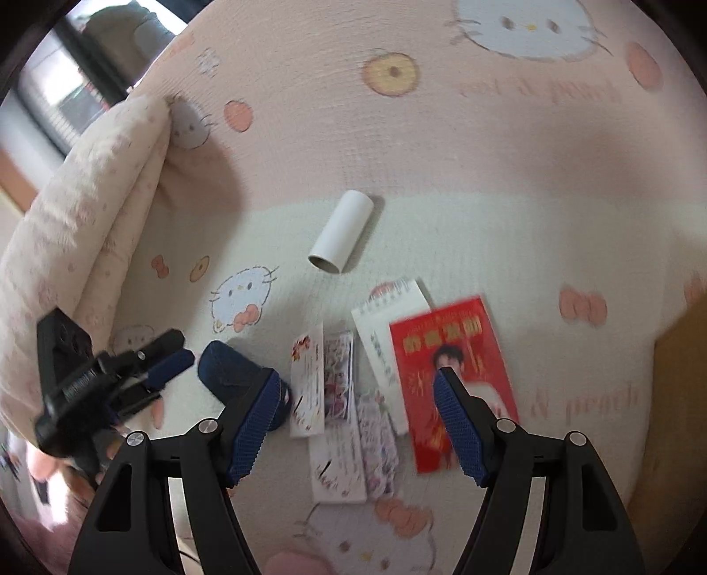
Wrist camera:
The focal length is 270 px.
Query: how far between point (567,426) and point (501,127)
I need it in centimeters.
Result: about 31.5 centimeters
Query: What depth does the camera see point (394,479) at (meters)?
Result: about 0.190 meters
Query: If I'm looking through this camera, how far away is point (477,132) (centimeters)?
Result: about 25.4 centimeters
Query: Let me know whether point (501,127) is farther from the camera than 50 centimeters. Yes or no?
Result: no
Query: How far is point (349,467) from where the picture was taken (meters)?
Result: about 0.208 meters
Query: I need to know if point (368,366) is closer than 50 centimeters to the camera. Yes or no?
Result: yes
